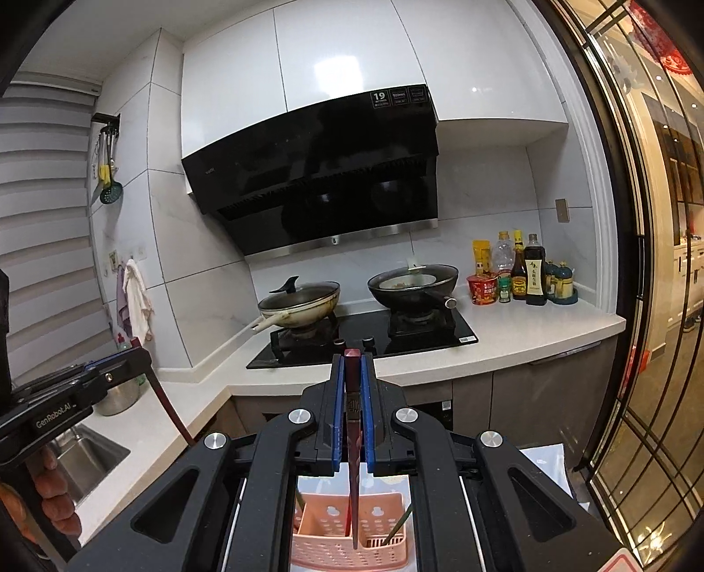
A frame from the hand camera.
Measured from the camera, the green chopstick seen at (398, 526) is 23.6cm away.
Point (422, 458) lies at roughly 6.0cm from the camera.
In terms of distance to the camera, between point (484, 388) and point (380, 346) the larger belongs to point (380, 346).
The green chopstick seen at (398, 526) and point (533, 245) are 97.7cm apart.
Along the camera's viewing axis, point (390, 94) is 65.3cm out.
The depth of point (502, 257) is 105.9cm.
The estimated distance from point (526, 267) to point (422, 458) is 105.5cm.
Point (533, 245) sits 84.2cm from the camera.
